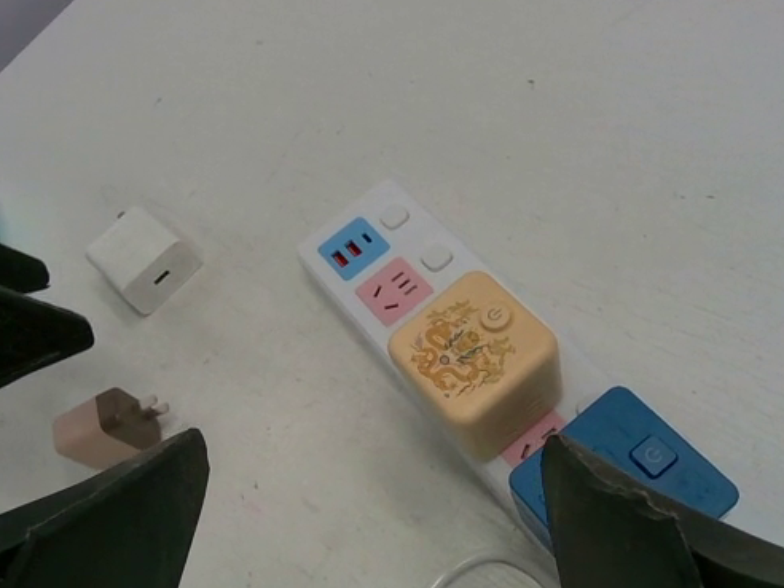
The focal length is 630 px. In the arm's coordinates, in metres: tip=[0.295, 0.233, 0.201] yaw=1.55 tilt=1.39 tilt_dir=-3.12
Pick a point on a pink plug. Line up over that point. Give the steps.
Pink plug: pixel (104, 427)
Spot straight below the gripper: (477, 586)
Gap right in the image ≈ -0.201 m
Gap up in the image ≈ 0.085 m
Image right, in the arm's axes = (cos(yaw), sin(yaw)) = (cos(1.55), sin(1.55)) = (0.021, 1.000)
Image up, in the arm's axes = (-sin(yaw), cos(yaw)) = (-1.000, 0.021)
Move = gap right × image right + gap up × image up = -0.201 × (0.021, 1.000) + 0.085 × (-1.000, 0.021) = (-0.089, -0.199) m
Goal = tip + move = (0.295, 0.233) + (-0.089, -0.199) = (0.206, 0.034) m
Distance to move = √((-0.089)² + (-0.199)²) = 0.218 m
Lined up already (within 0.02 m)? 0.218 ≥ 0.02, so no
